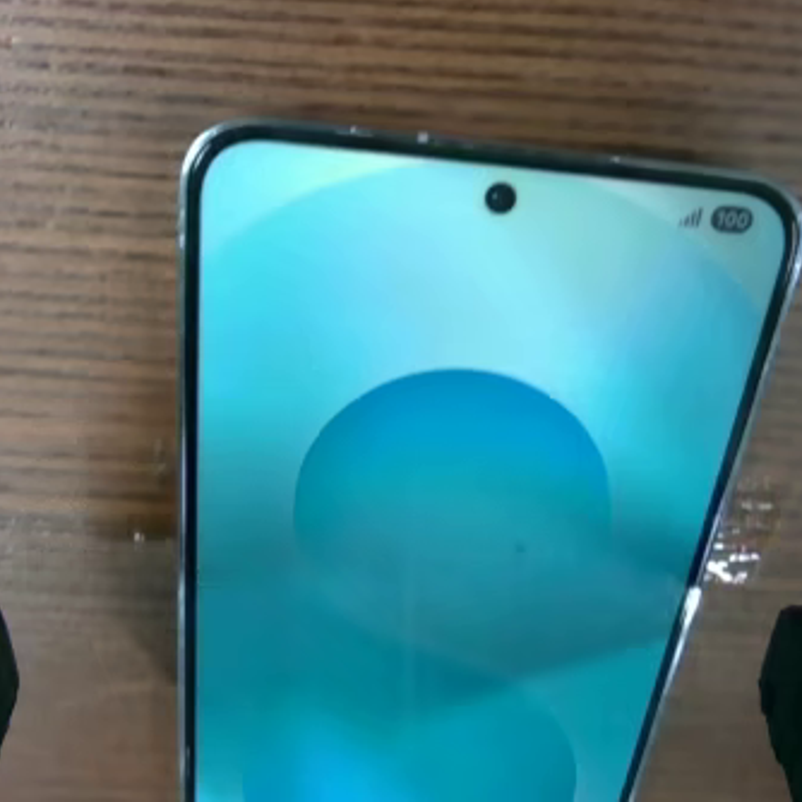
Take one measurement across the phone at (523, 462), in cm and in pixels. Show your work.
Actual span ≈ 7.0 cm
Edges: (183, 462), (733, 462)
Apparent span = 733 - 183 = 550 px
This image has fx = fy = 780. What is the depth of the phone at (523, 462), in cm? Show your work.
Distance from the camera = focal length · actual span / apparent span = 780 · 7.0 / 550 = 9.9 cm
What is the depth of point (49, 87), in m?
0.09
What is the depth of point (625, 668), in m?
0.11
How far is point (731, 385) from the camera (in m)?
0.10
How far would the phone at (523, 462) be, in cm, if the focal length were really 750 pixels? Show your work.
Distance from the camera = focal length · actual span / apparent span = 750 · 7.0 / 550 = 9.5 cm
